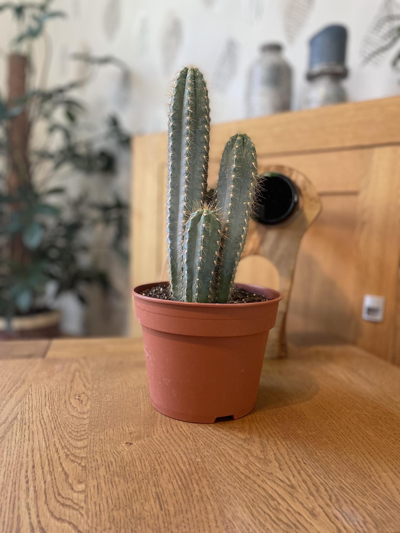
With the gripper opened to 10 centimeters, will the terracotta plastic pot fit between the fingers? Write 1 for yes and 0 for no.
0
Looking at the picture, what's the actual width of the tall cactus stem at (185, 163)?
around 4.5 centimeters
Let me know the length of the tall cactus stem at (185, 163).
around 27.1 centimeters
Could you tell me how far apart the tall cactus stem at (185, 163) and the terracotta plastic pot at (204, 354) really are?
around 22.1 centimeters
